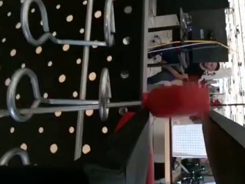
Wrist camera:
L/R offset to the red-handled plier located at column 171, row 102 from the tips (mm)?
Left by 4 millimetres
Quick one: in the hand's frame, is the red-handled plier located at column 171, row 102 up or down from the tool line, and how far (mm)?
Up by 12 millimetres
